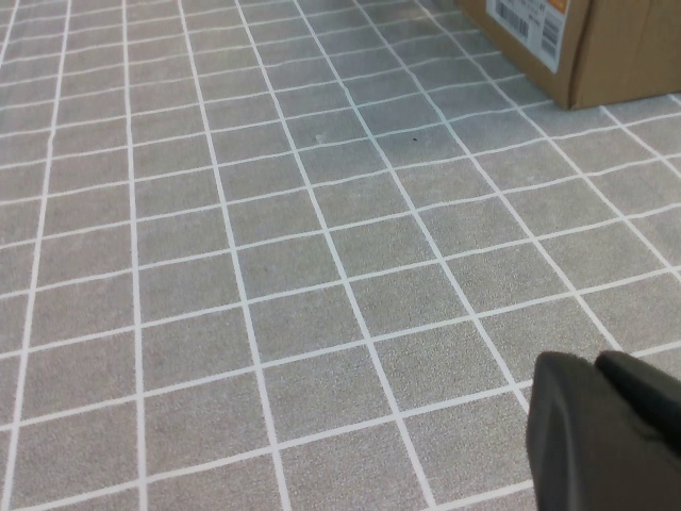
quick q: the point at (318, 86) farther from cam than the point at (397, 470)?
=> yes
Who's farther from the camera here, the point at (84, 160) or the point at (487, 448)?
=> the point at (84, 160)
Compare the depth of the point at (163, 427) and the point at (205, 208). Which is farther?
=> the point at (205, 208)
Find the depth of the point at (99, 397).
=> 263 millimeters
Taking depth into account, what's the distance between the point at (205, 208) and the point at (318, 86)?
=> 144 millimeters
